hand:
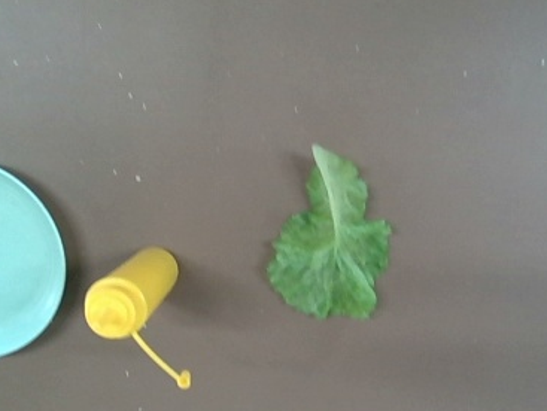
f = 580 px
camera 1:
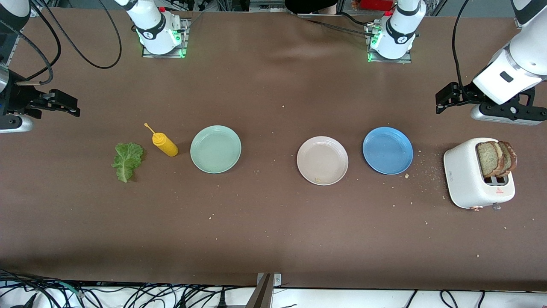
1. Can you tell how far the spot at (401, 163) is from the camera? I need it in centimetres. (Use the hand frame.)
The spot at (401, 163) has a depth from the camera of 55.5 cm.
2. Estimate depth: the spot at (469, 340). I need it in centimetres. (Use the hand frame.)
Seen from the camera, the spot at (469, 340) lies at a depth of 57.6 cm.
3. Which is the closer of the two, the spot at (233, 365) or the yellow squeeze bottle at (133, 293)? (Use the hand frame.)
Measured from the camera, the closer of the spot at (233, 365) and the yellow squeeze bottle at (133, 293) is the yellow squeeze bottle at (133, 293).
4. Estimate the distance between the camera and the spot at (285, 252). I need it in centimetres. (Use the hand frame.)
Seen from the camera, the spot at (285, 252) lies at a depth of 55.4 cm.
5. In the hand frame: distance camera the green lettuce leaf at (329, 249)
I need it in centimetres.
The distance between the lens and the green lettuce leaf at (329, 249) is 54.5 cm.
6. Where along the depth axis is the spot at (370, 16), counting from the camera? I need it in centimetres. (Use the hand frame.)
The spot at (370, 16) is at a depth of 53.9 cm.
